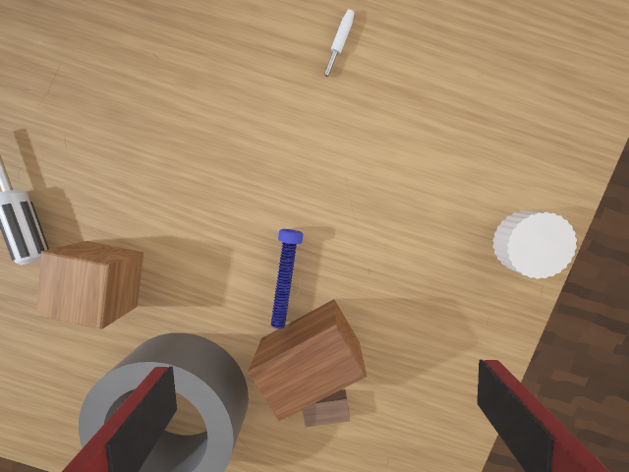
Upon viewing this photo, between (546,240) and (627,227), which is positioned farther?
(627,227)

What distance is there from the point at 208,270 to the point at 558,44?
0.309 metres

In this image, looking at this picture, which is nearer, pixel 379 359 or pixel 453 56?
pixel 453 56

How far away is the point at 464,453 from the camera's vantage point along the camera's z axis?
29.3 centimetres

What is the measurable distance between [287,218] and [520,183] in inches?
7.05

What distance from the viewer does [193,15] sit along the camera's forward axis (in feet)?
0.820

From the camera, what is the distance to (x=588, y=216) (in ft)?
0.857

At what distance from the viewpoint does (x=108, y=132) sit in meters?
0.264

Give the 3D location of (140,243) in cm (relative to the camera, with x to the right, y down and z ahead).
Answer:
(-14.0, 0.6, 27.6)

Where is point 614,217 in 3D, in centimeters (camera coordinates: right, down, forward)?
(89.2, -5.4, 101.8)

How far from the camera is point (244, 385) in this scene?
0.284m

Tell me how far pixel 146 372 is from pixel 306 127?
0.210 meters

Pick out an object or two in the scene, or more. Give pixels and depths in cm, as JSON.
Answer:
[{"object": "cap", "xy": [535, 243], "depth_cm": 24.4}, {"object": "screwdriver", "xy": [20, 223], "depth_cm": 25.7}, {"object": "bolt", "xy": [285, 275], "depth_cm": 26.2}, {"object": "plug", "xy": [340, 39], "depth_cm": 24.2}, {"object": "block", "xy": [307, 361], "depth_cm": 22.9}]

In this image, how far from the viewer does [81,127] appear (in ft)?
0.867

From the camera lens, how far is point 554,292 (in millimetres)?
270

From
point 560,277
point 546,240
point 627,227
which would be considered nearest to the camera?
point 546,240

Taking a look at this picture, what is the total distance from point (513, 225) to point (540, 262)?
32mm

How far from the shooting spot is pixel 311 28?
0.815ft
